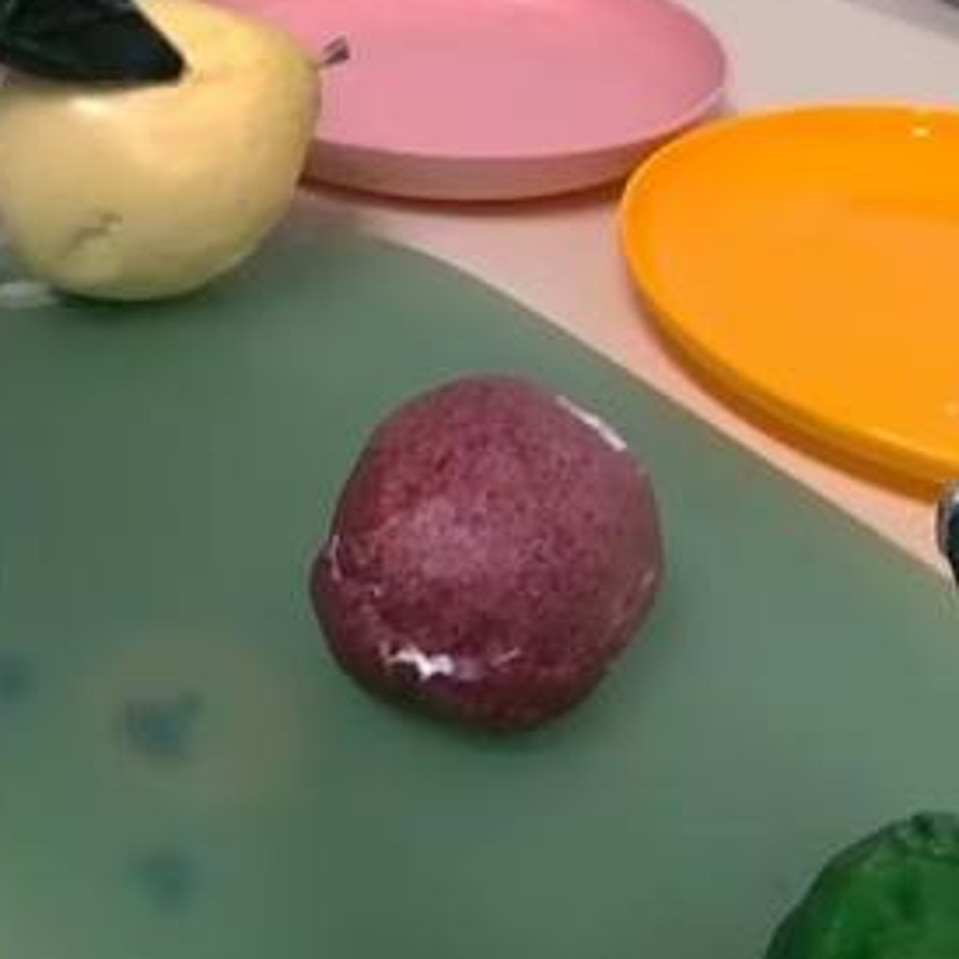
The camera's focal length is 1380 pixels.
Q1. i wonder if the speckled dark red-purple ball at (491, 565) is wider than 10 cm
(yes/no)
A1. No

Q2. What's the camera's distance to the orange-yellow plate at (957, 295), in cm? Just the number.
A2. 37.6

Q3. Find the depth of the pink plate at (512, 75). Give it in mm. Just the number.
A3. 476

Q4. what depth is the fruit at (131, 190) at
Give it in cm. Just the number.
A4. 30.3

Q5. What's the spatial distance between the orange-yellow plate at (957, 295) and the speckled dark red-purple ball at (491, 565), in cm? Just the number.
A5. 22.5

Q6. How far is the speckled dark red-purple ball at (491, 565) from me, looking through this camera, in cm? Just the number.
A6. 21.7

